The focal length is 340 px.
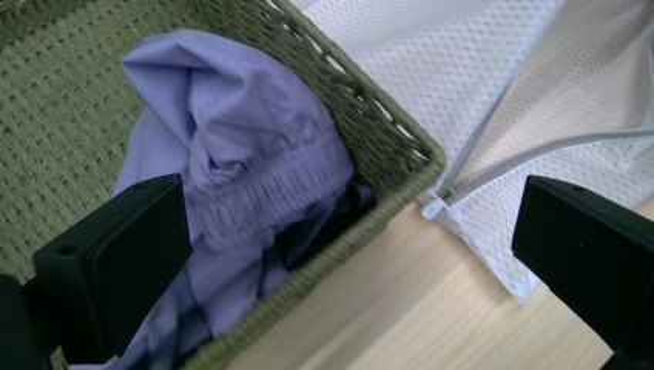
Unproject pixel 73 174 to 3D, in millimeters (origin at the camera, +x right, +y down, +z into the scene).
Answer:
(-200, -7, 262)

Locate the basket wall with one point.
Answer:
(369, 131)

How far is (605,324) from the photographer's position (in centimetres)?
6.7

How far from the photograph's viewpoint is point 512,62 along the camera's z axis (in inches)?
9.59

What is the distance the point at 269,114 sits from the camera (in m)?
0.181

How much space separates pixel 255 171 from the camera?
18.8 centimetres

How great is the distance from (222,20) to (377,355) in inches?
11.32

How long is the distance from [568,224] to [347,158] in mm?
148

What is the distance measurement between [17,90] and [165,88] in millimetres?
206

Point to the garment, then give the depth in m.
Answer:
(232, 139), 0.176 m

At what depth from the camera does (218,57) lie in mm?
165

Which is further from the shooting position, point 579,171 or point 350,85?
point 579,171

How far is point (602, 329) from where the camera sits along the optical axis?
0.222ft

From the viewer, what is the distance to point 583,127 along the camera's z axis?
0.951 ft

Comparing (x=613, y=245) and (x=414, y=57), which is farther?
(x=414, y=57)

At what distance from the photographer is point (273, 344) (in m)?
0.235

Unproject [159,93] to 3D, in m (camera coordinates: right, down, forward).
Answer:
(-0.088, -0.048, 0.176)

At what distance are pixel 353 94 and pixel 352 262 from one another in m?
0.131
